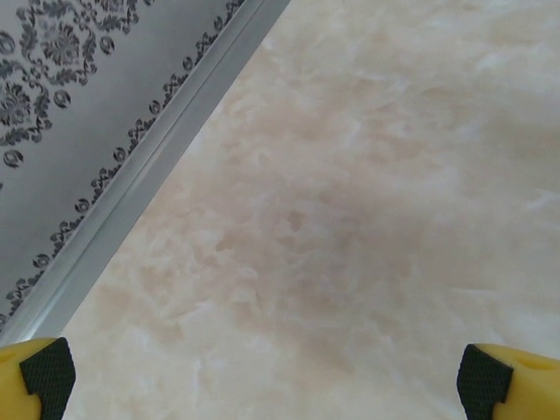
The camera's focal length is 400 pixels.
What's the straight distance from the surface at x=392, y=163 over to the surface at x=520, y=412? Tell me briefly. 0.19 meters or so.
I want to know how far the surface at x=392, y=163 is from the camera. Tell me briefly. Somewhere near 0.26 meters.
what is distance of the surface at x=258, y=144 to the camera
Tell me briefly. Close to 0.29 meters.
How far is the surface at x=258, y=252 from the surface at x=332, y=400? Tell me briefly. Around 0.09 meters.
